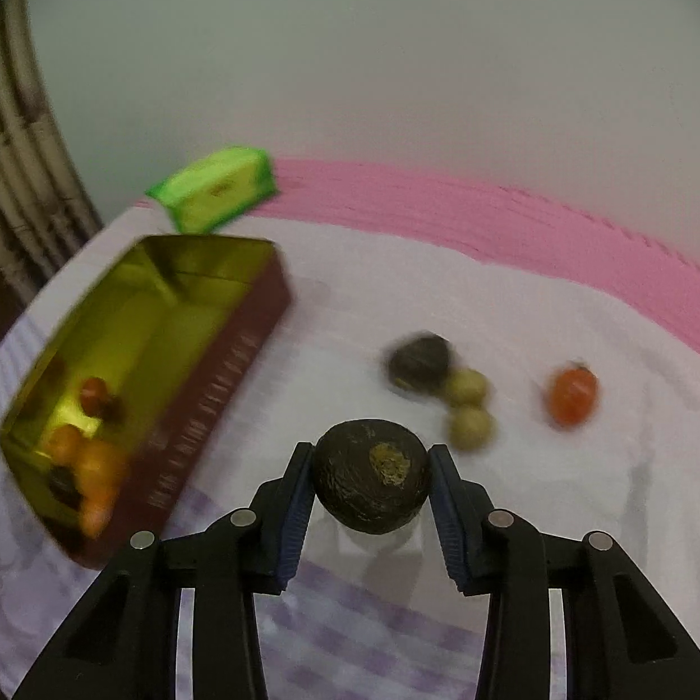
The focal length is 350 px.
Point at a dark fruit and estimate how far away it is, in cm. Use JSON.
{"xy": [419, 364], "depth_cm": 18.2}
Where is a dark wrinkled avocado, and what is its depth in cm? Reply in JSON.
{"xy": [369, 465], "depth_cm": 10.2}
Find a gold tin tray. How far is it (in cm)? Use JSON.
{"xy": [173, 326], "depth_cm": 24.9}
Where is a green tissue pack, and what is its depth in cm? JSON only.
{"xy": [214, 189], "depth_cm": 30.4}
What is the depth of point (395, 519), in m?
0.097
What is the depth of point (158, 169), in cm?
55.6
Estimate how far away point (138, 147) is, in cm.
52.0
